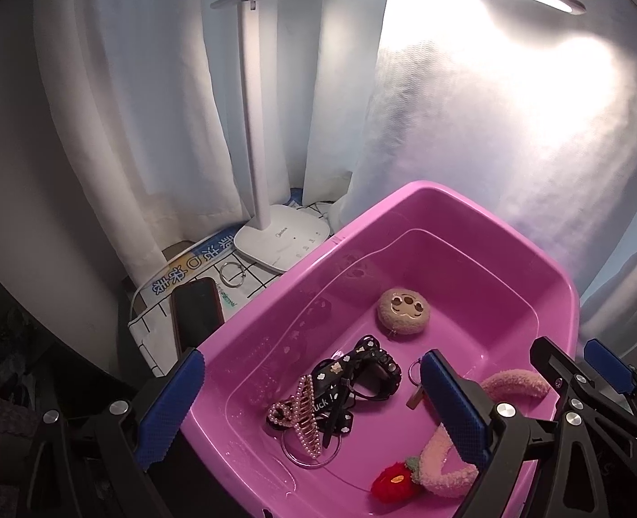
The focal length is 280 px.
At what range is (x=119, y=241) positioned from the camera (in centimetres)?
31.9

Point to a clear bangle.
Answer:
[308, 454]

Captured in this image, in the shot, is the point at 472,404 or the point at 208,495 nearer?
the point at 472,404

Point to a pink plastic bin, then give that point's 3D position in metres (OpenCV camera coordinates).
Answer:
(448, 192), at (0.155, -0.080, 0.298)

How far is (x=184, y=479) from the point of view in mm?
674

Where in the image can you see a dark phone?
[196, 310]

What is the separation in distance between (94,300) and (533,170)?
699 millimetres

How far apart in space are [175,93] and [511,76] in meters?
0.405

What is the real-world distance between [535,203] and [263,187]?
383 millimetres

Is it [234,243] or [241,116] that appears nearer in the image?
[241,116]

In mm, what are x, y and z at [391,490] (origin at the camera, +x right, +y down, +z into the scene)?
(79, 241, 207)

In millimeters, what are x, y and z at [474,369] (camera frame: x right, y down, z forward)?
(232, 160, 340)

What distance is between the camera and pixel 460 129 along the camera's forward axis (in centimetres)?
27.5

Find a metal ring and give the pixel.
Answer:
(232, 272)

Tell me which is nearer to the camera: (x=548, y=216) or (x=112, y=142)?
(x=548, y=216)

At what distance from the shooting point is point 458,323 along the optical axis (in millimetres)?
378

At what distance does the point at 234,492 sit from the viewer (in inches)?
4.31

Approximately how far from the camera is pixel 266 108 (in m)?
0.364

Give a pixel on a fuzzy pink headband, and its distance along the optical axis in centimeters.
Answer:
(449, 478), 16.6 centimeters

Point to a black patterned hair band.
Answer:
(349, 373)

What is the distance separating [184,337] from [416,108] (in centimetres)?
41.7

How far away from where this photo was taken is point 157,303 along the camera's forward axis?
0.396 meters

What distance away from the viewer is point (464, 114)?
0.259 metres
